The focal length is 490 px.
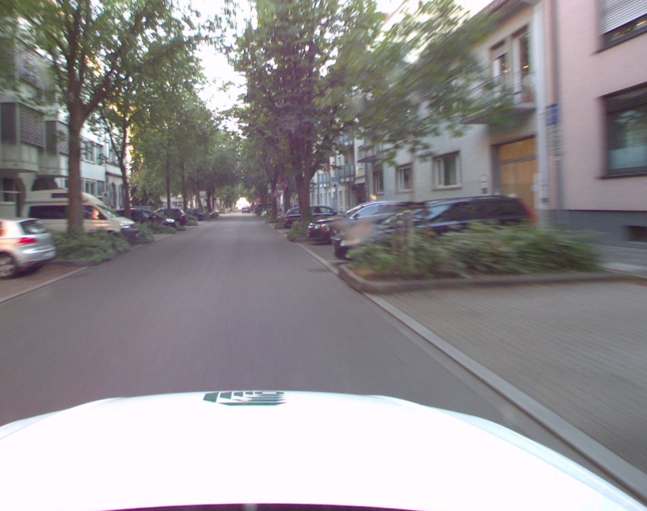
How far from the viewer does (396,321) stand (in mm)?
6820

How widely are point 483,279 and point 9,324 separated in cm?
742

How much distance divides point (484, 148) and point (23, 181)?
21.1 metres

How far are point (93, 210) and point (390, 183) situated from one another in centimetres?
1743

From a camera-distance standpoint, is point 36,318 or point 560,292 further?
point 560,292

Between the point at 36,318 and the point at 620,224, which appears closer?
the point at 36,318

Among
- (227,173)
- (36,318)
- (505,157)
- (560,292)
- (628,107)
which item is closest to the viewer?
(36,318)

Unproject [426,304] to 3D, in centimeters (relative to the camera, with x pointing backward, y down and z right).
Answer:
(-779, 67, 143)

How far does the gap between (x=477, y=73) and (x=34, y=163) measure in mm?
20390

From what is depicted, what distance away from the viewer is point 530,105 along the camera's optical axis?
50.7 feet

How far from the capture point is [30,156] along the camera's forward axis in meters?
20.8

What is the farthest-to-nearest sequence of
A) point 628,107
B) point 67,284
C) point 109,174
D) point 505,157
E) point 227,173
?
point 227,173
point 109,174
point 505,157
point 628,107
point 67,284

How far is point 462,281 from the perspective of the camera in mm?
8810

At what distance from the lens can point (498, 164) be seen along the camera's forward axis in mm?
18502

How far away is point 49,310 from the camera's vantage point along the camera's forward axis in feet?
24.4

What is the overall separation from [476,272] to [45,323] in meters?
7.14

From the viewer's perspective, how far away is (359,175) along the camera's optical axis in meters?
38.1

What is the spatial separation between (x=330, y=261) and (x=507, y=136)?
8115 millimetres

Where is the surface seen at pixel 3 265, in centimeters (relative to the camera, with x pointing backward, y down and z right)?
(-1085, 28, -773)

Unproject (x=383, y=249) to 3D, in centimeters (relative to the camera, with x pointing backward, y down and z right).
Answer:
(-1127, -18, 120)

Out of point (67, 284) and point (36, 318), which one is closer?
point (36, 318)

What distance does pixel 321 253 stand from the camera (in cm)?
1544

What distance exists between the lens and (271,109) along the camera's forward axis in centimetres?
2284
